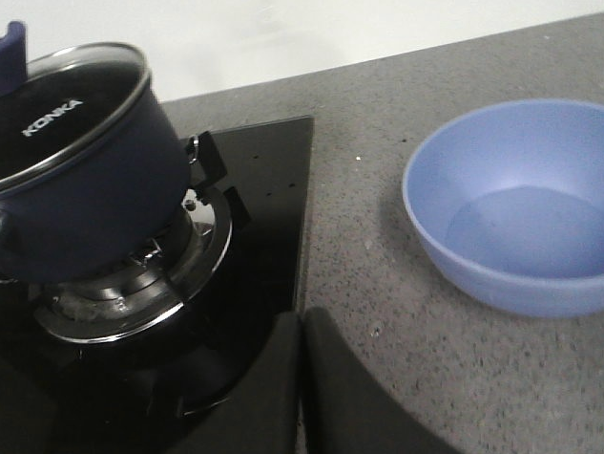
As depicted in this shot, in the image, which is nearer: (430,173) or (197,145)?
(430,173)

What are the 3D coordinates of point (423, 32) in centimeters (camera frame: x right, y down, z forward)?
(14.1, -22.6, 54.2)

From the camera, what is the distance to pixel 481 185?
34.4 centimetres

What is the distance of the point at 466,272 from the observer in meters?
0.24

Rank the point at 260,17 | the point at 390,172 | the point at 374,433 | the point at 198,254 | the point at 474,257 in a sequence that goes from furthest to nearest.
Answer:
the point at 260,17 > the point at 390,172 > the point at 198,254 > the point at 474,257 > the point at 374,433

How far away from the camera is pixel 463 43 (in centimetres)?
52.8

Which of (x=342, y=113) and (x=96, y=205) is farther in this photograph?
(x=342, y=113)

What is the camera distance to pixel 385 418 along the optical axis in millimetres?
70

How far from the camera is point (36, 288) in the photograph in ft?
1.28

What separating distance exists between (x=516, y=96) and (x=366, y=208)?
7.53 inches

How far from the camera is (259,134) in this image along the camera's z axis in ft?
1.63

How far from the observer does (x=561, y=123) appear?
1.006 ft

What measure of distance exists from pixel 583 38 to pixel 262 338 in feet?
1.46

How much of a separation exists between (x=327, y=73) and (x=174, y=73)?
196 mm

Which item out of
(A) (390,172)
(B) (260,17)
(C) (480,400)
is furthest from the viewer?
(B) (260,17)

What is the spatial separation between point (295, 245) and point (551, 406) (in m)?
0.20

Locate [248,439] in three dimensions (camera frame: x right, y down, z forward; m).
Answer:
(-0.007, 0.029, 0.065)

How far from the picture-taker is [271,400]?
0.07 metres

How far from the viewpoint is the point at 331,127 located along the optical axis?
483 millimetres

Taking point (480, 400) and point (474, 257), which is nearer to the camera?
point (480, 400)

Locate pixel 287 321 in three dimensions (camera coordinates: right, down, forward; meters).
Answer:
(-0.003, 0.021, 0.106)

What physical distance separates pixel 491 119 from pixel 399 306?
0.14 meters

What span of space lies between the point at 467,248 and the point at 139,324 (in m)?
0.24
